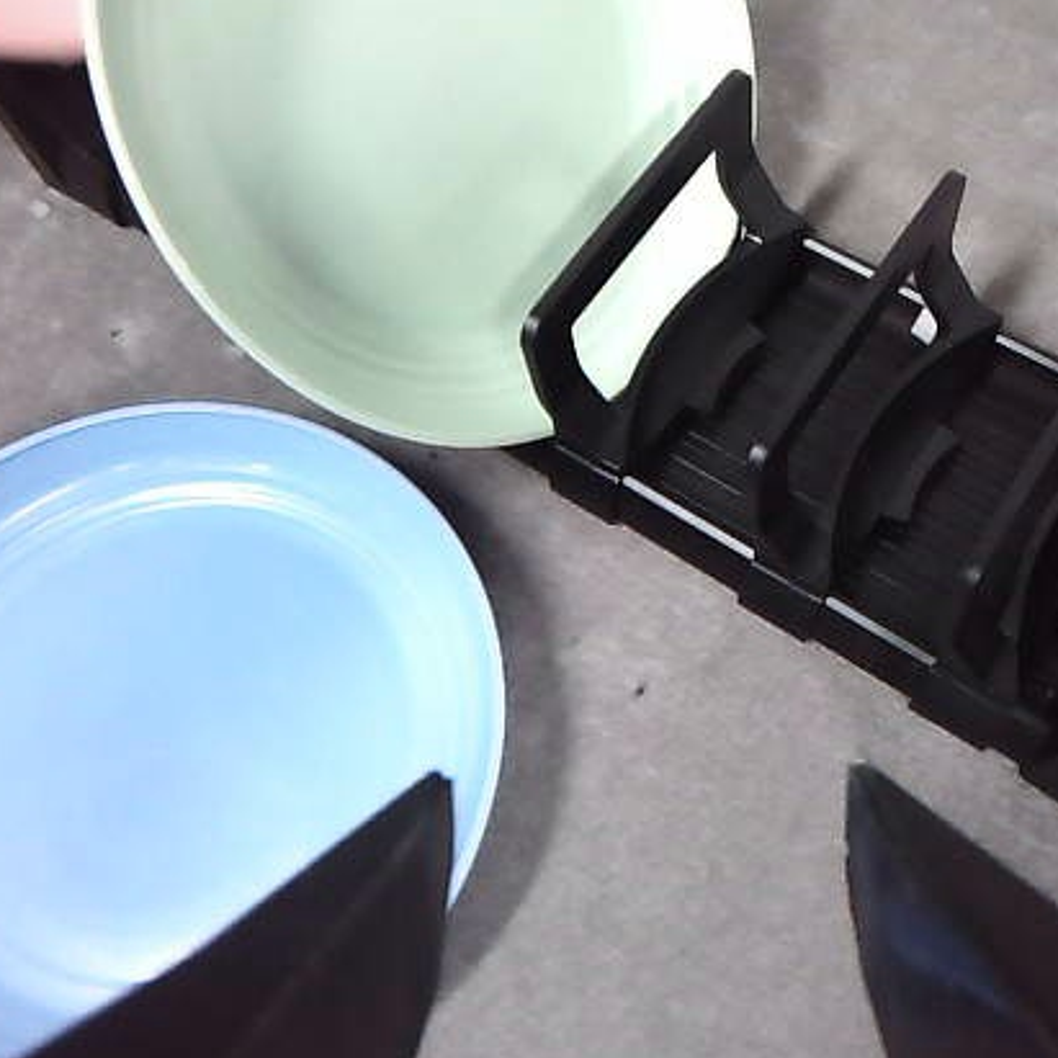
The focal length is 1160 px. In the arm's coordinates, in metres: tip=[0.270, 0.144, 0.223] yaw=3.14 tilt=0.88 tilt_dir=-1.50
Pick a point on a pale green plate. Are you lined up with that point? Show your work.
Pale green plate: at (374, 119)
Where the gripper would land if it went straight down: (709, 1023)
Error right in the image ≈ -0.083 m
Error up in the image ≈ 0.216 m
Image right, in the arm's axes = (cos(yaw), sin(yaw)) = (cos(3.14), sin(3.14)) = (-1.000, 0.002)
Image up, in the arm's axes = (-sin(yaw), cos(yaw)) = (-0.002, -1.000)
Move = error right × image right + error up × image up = -0.083 × (-1.000, 0.002) + 0.216 × (-0.002, -1.000) = (0.083, -0.216) m
New position = tip + move = (0.270, 0.144) + (0.083, -0.216) = (0.353, -0.072) m
Length of the move = √(0.083² + (-0.216)²) = 0.231 m
Lined up (within 0.02 m)? 0.231 ≥ 0.02, so no
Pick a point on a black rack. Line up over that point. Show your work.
Black rack: at (1002, 526)
Where the gripper would land if it went straight down: (709, 1023)
Error right in the image ≈ 0.071 m
Error up in the image ≈ 0.095 m
Image right, in the arm's axes = (cos(yaw), sin(yaw)) = (cos(3.14), sin(3.14)) = (-1.000, 0.002)
Image up, in the arm's axes = (-sin(yaw), cos(yaw)) = (-0.002, -1.000)
Move = error right × image right + error up × image up = 0.071 × (-1.000, 0.002) + 0.095 × (-0.002, -1.000) = (-0.071, -0.095) m
New position = tip + move = (0.270, 0.144) + (-0.071, -0.095) = (0.199, 0.049) m
Length of the move = √((-0.071)² + (-0.095)²) = 0.119 m
Lined up before moving (within 0.02 m)? 0.119 ≥ 0.02, so no
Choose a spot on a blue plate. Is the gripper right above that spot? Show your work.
Blue plate: at (173, 637)
Where the gripper would land if it went straight down: (709, 1023)
Error right in the image ≈ -0.154 m
Error up in the image ≈ 0.103 m
Image right, in the arm's axes = (cos(yaw), sin(yaw)) = (cos(3.14), sin(3.14)) = (-1.000, 0.002)
Image up, in the arm's axes = (-sin(yaw), cos(yaw)) = (-0.002, -1.000)
Move = error right × image right + error up × image up = -0.154 × (-1.000, 0.002) + 0.103 × (-0.002, -1.000) = (0.154, -0.103) m
New position = tip + move = (0.270, 0.144) + (0.154, -0.103) = (0.424, 0.041) m
Length of the move = √(0.154² + (-0.103)²) = 0.185 m
Lined up (within 0.02 m)? 0.185 ≥ 0.02, so no
